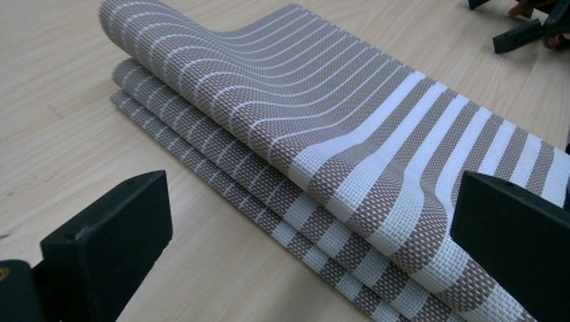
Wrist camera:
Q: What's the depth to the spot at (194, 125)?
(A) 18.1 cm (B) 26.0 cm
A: A
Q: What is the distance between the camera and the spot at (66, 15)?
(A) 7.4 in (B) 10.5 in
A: B
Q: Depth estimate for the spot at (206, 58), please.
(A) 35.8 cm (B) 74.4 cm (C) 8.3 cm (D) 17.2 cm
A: D
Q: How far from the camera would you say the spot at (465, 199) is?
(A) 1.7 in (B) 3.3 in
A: B
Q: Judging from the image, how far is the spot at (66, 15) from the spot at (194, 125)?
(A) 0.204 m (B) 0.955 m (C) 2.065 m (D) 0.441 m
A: A
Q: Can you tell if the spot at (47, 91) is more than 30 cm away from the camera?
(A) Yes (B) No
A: B
